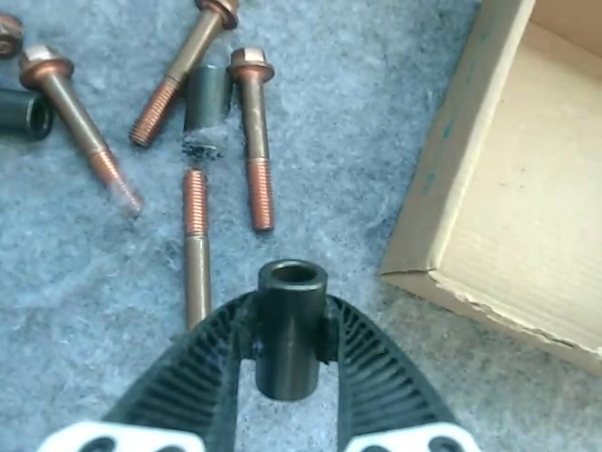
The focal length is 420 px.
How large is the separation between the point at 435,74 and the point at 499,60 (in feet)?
0.191

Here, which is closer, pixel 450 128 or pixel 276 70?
pixel 450 128

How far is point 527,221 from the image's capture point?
196 mm

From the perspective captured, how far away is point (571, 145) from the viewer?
20.6cm

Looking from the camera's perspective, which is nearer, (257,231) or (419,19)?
(257,231)

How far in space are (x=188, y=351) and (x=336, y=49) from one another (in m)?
0.155

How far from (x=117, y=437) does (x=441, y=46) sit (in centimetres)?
20.6

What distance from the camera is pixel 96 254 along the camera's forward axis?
166mm

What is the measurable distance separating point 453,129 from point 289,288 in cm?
9.5

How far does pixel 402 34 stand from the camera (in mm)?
204

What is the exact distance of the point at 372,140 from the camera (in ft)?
0.631

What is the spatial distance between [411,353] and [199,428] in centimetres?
12.2

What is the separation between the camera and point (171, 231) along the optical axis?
0.564 feet

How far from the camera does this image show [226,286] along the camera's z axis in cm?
17.2

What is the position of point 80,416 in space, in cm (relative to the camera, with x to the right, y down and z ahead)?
(-8.5, 7.0, 15.6)

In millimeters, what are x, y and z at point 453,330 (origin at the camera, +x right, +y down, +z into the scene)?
(61, 45, 184)

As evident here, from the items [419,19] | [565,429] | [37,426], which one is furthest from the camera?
[419,19]

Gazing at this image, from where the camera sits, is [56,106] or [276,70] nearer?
[56,106]

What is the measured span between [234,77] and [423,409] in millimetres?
147

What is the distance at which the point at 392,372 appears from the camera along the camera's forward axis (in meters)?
0.091

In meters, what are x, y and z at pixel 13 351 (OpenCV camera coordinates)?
(-0.110, 0.046, 0.156)

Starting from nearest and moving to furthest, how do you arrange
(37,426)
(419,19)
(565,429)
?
1. (37,426)
2. (565,429)
3. (419,19)

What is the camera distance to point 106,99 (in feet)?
0.580
